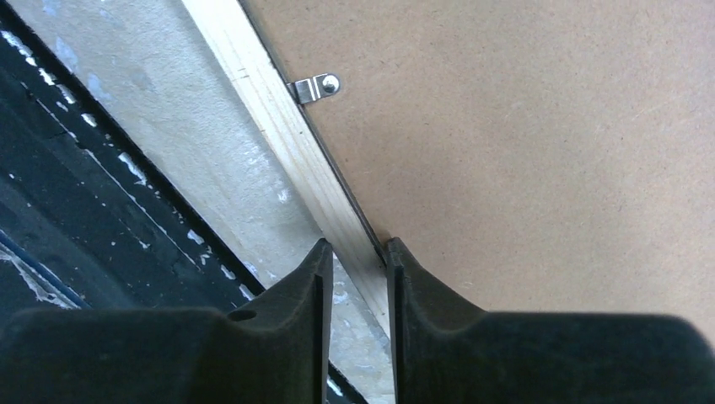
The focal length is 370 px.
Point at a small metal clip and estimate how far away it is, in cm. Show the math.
Position in the image: (316, 87)
Edge pixels: (293, 94), (339, 81)
Span in pixels = √((339 - 293)² + (94 - 81)²) = 48 px
Actual span ≈ 1.7 cm
Depth = focal length · actual span / span in pixels = 370 · 1.7 / 48 = 13.1 cm
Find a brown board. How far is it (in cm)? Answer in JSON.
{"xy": [514, 125], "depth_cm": 14.1}
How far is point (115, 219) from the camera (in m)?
0.15
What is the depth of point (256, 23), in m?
0.12
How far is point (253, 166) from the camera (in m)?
0.14
